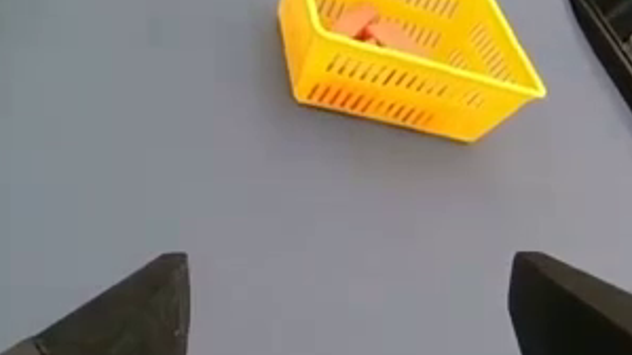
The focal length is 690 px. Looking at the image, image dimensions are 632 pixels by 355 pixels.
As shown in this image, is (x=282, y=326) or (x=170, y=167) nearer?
(x=282, y=326)

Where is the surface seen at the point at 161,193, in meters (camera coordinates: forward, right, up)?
(0.301, -0.069, -0.007)

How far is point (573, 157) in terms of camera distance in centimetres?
48.1

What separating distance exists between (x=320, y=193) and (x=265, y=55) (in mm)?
106

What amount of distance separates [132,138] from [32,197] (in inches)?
2.33

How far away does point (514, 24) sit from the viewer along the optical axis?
595mm

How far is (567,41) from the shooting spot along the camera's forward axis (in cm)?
62.0

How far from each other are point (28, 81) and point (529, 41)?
421 mm

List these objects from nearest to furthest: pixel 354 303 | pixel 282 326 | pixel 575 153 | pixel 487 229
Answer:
pixel 282 326
pixel 354 303
pixel 487 229
pixel 575 153

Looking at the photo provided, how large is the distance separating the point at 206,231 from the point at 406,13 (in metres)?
0.237

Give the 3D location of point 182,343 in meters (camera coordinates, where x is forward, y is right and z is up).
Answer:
(0.099, -0.019, -0.024)

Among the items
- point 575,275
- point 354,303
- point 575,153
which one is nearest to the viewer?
point 575,275

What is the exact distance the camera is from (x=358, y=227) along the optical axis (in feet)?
1.124

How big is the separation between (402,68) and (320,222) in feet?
0.323

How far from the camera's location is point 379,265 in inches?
13.00

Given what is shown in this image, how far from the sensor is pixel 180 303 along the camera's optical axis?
0.095 meters

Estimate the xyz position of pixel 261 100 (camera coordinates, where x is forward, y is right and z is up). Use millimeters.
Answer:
(375, -31, 42)

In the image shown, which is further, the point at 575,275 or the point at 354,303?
the point at 354,303

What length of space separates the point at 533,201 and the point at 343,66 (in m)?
0.150

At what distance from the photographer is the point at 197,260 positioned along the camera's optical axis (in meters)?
0.286

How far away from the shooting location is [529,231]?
40.1 cm

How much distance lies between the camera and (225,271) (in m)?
0.288

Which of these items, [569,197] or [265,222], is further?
[569,197]
